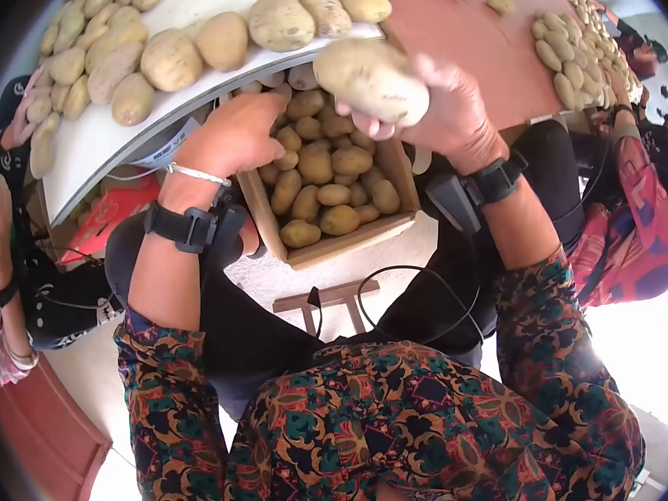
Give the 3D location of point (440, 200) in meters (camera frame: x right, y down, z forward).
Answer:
(0.106, -0.051, 0.238)

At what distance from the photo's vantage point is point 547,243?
7.71 inches

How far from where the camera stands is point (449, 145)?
0.21 m

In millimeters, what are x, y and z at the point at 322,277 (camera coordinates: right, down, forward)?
(-33, 76, 713)

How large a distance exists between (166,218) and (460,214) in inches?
10.58

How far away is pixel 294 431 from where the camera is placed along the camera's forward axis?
0.16m

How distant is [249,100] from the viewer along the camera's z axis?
7.92 inches

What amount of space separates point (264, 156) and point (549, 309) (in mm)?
326

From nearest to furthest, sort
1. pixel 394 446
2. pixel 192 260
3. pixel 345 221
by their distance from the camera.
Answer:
pixel 394 446 → pixel 192 260 → pixel 345 221

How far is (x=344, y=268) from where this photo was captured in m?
0.71

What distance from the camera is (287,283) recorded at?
706mm

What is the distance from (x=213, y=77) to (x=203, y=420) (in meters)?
0.37

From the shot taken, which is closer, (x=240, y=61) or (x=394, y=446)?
(x=394, y=446)

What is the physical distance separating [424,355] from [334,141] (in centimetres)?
47.7

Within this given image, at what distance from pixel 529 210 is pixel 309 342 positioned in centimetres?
32.8

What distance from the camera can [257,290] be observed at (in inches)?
27.01

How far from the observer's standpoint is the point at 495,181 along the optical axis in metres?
0.20

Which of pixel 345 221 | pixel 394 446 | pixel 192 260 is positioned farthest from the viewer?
pixel 345 221

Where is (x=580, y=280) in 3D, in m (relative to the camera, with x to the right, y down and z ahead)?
(0.634, 0.077, 0.427)

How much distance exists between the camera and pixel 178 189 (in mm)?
168

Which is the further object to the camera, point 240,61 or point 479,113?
point 240,61

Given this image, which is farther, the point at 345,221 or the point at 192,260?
the point at 345,221

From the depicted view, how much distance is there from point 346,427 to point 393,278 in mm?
604
